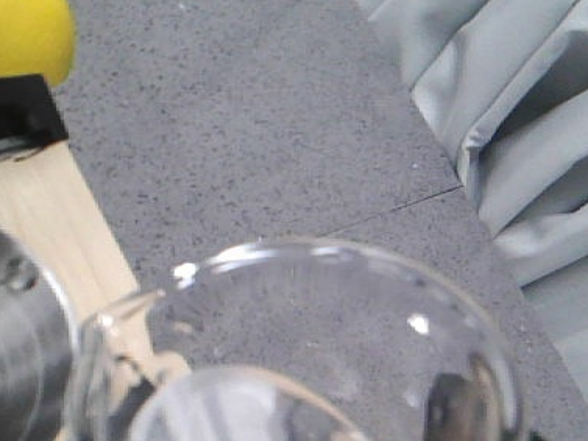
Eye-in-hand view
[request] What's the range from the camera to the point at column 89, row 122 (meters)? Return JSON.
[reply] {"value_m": 0.348}
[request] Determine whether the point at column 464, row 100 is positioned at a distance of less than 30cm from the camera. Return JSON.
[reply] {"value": false}
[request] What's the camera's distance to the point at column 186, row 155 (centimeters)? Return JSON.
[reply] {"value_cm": 38.0}
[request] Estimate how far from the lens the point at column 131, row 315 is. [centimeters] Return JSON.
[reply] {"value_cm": 10.0}
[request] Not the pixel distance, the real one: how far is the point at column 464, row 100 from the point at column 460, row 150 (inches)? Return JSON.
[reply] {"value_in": 1.4}
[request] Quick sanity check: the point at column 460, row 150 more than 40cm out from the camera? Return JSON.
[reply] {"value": true}
